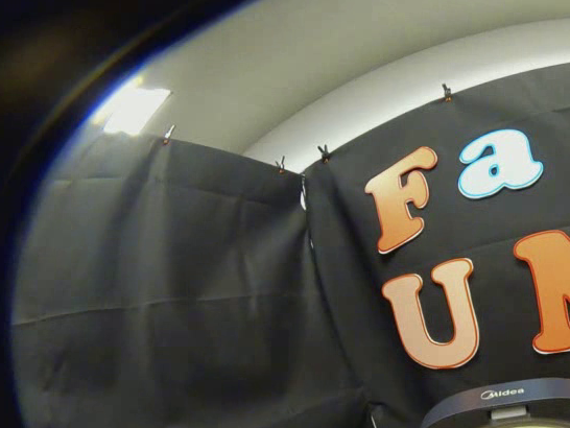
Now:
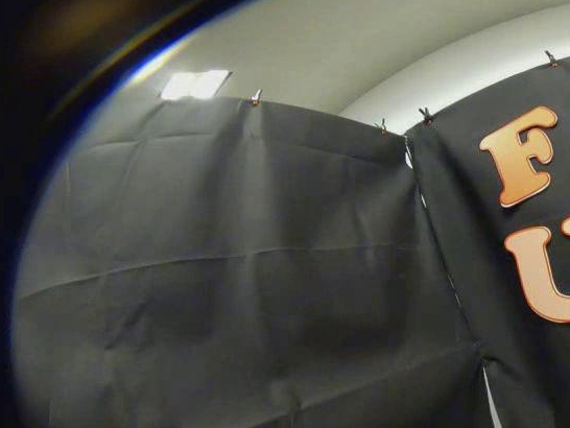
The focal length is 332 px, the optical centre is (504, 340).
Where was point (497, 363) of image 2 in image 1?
[383, 407]
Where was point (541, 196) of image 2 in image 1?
[414, 243]
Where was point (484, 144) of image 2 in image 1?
[369, 187]
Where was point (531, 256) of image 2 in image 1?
[406, 303]
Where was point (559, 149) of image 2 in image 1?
[434, 193]
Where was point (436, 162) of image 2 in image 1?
[328, 203]
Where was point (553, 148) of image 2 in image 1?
[429, 192]
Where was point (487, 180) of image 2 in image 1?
[368, 224]
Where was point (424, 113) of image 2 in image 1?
[322, 150]
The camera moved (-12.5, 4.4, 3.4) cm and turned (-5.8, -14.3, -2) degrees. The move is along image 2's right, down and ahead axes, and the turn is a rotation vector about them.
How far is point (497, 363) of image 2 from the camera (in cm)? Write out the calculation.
Same point in image 1: (383, 407)
Lens distortion: too large to triangulate
Depth by eye ≈ 111.9 cm
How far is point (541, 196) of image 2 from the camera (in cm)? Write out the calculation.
Same point in image 1: (414, 243)
Lens distortion: too large to triangulate
Depth by eye ≈ 84.9 cm
